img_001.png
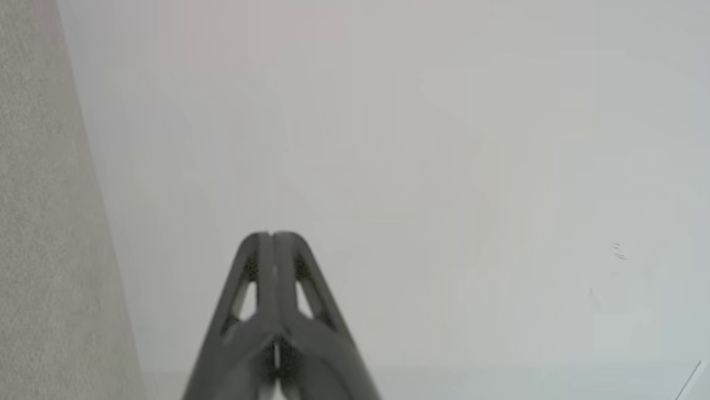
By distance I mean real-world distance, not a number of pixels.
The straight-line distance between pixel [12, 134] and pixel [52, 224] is 7 cm.
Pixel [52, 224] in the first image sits 33 cm from the camera.
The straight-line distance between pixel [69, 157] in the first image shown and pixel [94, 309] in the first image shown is 13 cm.
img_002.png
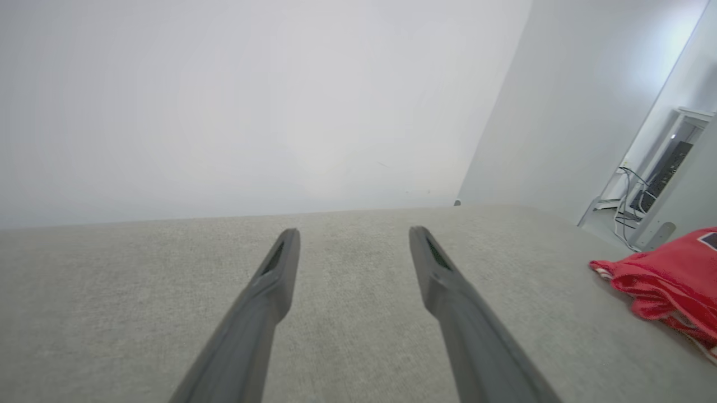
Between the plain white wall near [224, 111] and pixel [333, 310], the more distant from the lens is the plain white wall near [224, 111].
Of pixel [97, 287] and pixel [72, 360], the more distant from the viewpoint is pixel [97, 287].
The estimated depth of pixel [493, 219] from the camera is 43 cm.
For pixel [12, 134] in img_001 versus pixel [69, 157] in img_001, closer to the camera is pixel [12, 134] in img_001.
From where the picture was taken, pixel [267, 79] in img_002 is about 42 cm away.
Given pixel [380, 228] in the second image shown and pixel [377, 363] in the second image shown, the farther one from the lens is pixel [380, 228] in the second image shown.
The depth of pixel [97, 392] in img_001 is 41 cm.
